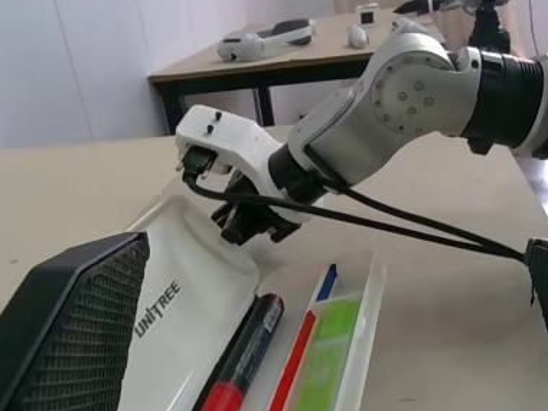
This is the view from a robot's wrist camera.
### I'm trying to figure out if point column 202, row 165 or point column 436, row 105 is closer to the camera. Which?
Point column 436, row 105

### need distance point column 71, row 317 to point column 413, row 45
About 29.6 cm

### Point column 346, row 111 vs point column 71, row 317: is the first one farther from the camera?
Yes

### I'd like to know which is nearer the camera: point column 368, row 80 or point column 356, row 328.
Point column 356, row 328

### Please tell me the depth of point column 413, row 45 as seen from the camera.
About 32.7 cm

### distance from point column 436, row 105 to point column 356, row 328?
About 13.9 cm

